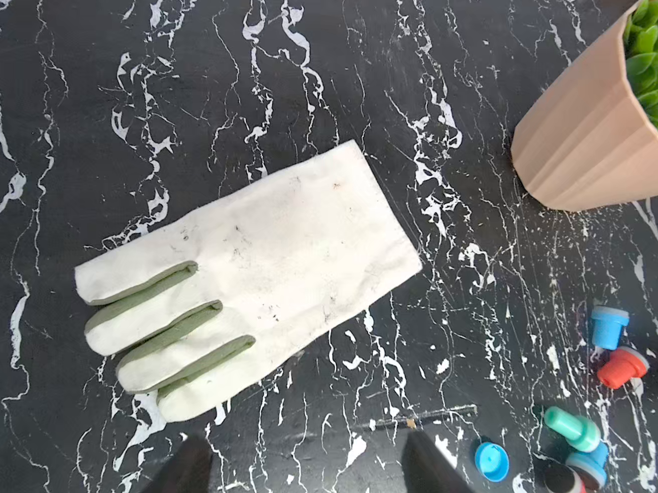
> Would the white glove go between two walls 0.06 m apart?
Nope.
